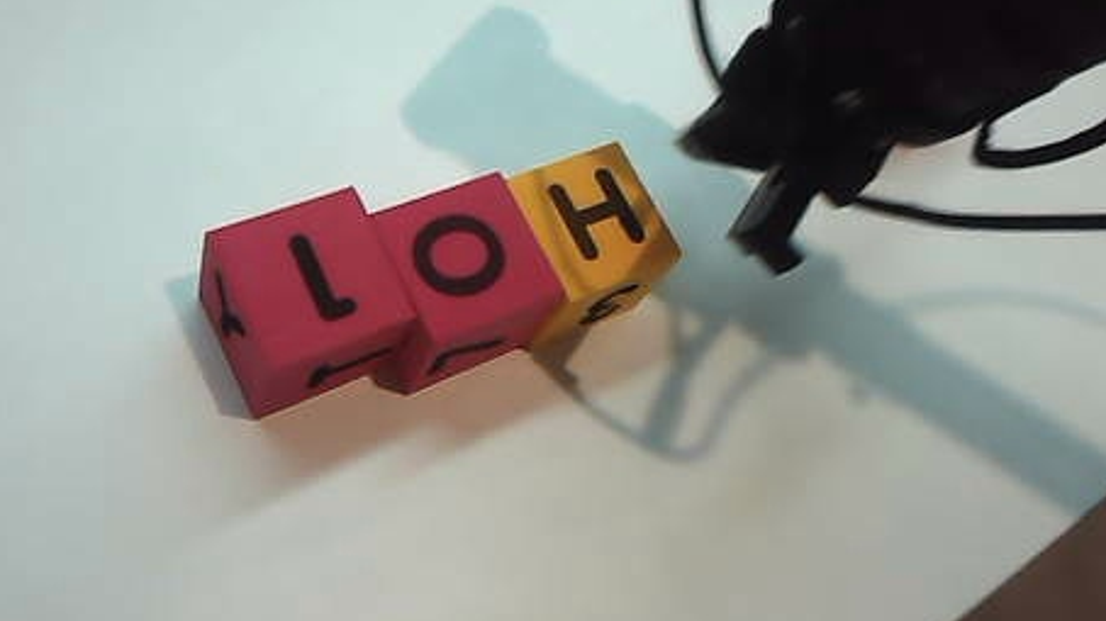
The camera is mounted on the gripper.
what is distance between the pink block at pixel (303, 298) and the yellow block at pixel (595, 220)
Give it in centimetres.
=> About 10.1 centimeters.
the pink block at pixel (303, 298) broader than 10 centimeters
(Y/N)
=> N.
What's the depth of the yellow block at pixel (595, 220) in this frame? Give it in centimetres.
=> About 36.9 centimeters.
